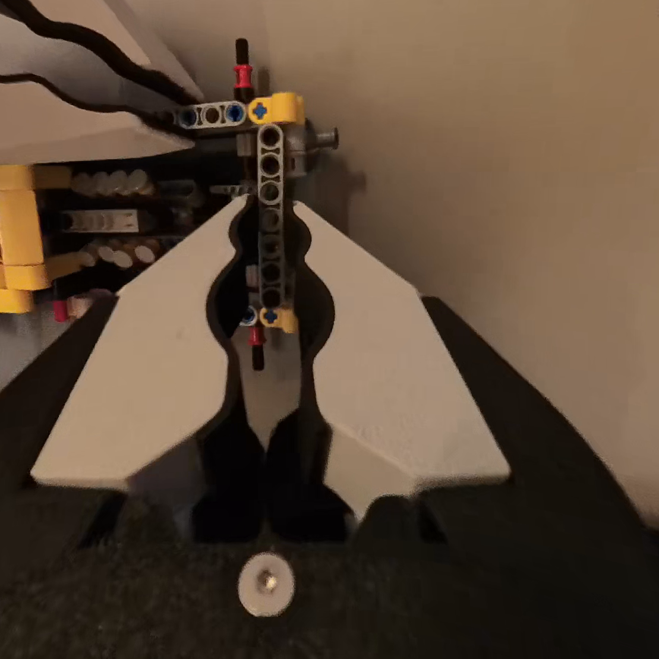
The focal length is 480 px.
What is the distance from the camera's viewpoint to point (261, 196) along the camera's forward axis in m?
0.135

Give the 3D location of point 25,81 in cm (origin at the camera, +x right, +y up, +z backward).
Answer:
(-7.5, 6.1, -10.1)

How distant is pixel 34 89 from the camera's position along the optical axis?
0.103 m

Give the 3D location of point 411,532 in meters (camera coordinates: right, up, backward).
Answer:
(0.009, -0.023, -0.063)

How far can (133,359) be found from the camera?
8.0 centimetres

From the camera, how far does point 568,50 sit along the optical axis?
5.81 inches

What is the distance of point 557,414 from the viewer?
79 millimetres

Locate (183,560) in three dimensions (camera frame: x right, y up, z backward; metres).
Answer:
(-0.016, -0.024, -0.055)

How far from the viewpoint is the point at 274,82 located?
168 mm

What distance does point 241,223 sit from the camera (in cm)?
11.7

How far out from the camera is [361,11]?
15.4 cm

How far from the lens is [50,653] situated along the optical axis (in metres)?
0.048
